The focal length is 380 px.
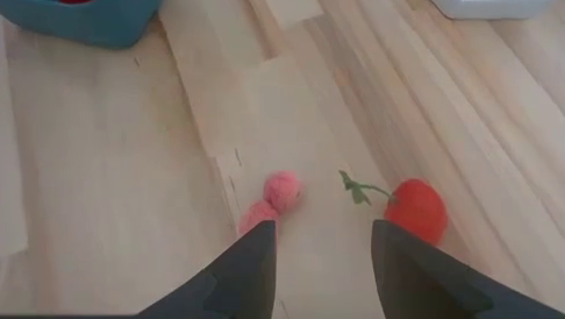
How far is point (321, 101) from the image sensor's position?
11.56 inches

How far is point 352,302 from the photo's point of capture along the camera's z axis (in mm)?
234

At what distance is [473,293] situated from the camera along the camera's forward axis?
2.47 inches

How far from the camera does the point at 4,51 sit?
0.343 m

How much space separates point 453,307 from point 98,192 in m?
0.273

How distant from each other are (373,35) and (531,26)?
0.427 ft

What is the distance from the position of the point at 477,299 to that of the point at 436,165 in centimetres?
21.9

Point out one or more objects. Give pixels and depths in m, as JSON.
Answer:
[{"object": "green stem", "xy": [359, 192], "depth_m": 0.261}]

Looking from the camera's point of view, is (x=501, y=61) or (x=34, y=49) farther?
(x=34, y=49)

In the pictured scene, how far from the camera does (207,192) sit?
272 mm

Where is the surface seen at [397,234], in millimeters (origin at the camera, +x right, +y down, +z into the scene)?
(29, 19, 93)

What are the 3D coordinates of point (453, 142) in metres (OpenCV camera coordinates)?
(0.125, -0.012, 0.270)

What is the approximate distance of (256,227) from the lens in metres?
0.100

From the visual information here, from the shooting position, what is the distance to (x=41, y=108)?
31.5 cm

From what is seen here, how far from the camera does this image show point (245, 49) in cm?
32.1

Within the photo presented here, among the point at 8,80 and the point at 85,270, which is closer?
the point at 85,270

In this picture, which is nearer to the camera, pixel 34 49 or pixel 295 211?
pixel 295 211

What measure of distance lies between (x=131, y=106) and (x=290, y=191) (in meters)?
0.155
